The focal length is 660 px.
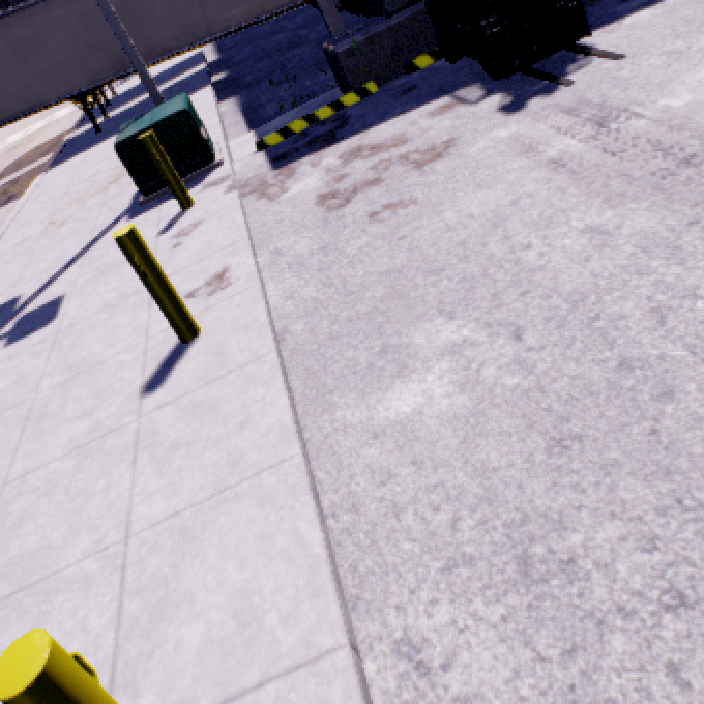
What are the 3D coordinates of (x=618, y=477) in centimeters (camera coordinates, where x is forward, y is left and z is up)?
(350, -127, -57)

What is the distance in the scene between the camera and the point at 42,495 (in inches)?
199

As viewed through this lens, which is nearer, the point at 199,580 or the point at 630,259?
the point at 199,580

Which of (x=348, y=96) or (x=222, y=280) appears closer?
(x=222, y=280)

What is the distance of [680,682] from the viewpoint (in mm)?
2785

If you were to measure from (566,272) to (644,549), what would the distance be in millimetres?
2205

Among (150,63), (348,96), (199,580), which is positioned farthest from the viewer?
(150,63)

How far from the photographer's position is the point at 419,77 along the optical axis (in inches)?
392

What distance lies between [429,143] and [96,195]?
7.35 meters

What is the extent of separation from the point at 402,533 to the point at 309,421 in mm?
1230

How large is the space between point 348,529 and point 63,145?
1918cm

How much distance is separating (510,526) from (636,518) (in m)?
0.57

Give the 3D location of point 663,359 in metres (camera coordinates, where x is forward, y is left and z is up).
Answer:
(3.93, -1.72, 0.00)

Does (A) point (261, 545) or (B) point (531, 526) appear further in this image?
(A) point (261, 545)

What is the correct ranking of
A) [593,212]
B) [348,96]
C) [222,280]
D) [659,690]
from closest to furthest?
[659,690], [593,212], [222,280], [348,96]

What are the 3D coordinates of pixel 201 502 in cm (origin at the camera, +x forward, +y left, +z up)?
(431, 96, -92)

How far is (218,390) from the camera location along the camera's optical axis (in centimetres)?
521

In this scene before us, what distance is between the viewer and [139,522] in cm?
439

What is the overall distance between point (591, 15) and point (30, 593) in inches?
370

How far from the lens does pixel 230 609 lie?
3.61 m

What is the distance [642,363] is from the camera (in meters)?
3.97

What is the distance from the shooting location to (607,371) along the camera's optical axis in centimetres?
402

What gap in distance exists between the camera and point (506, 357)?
14.6 feet
